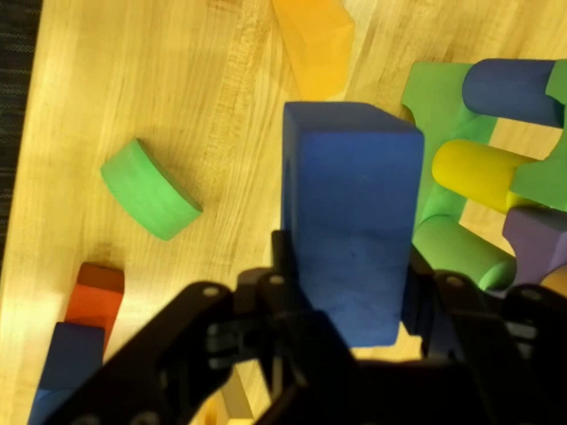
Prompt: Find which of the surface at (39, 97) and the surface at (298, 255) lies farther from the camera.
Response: The surface at (39, 97).

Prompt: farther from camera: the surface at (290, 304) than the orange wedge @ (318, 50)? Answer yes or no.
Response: No.

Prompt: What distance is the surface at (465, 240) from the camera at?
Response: About 12.2 inches.

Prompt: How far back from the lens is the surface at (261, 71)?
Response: About 13.6 inches.

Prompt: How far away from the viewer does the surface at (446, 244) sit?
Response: About 12.5 inches.

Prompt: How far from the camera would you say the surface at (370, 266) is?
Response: About 5.5 inches.

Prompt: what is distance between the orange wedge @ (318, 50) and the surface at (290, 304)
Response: About 9.4 inches.

